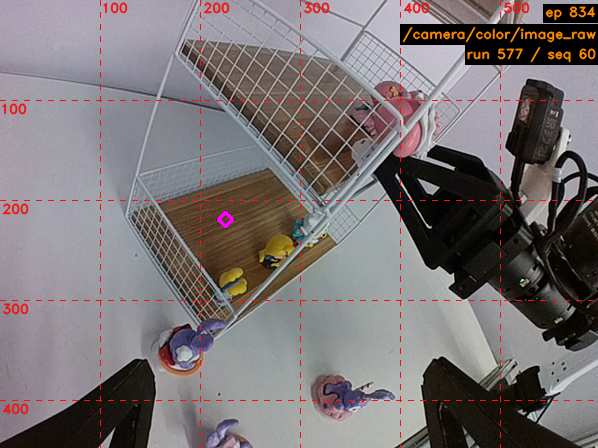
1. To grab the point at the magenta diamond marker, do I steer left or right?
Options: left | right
left
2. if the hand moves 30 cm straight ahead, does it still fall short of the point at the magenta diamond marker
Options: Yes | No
Yes
